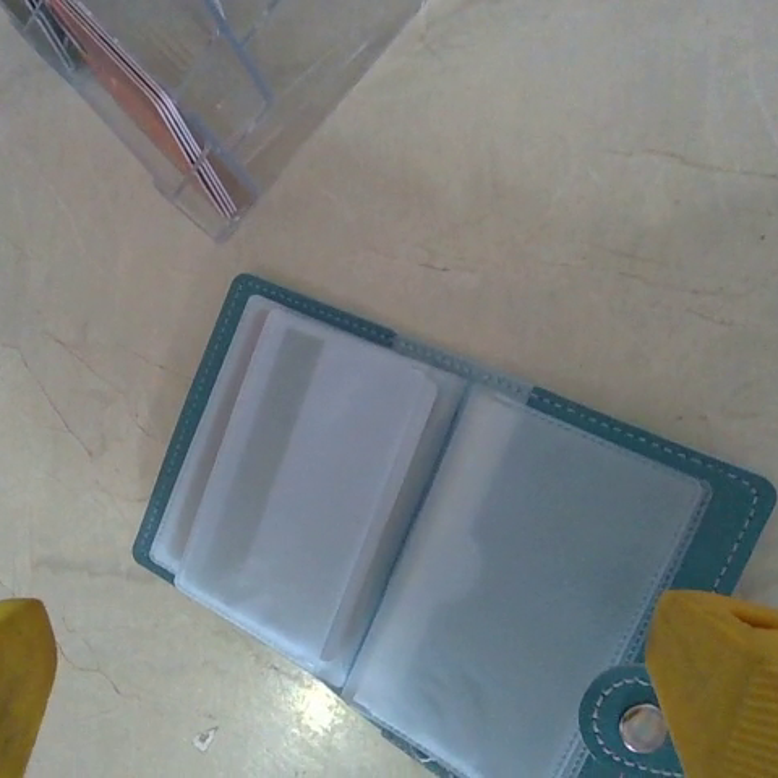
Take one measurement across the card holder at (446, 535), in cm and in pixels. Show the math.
Physical size ~ 9.9 cm
Opposite edges: (379, 724), (513, 380)
Size in pixels = sqrt((513 - 379)**2 + (724 - 380)**2) = 369 px
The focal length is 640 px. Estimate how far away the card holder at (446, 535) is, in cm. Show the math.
Depth = focal length * physical size / size in pixels = 640 * 9.9 / 369 = 17.2 cm
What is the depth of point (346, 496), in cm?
18.0
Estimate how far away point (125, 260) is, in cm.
23.5
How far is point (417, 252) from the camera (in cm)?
18.8
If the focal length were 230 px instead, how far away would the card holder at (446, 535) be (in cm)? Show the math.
Depth = focal length * physical size / size in pixels = 230 * 9.9 / 369 = 6.2 cm
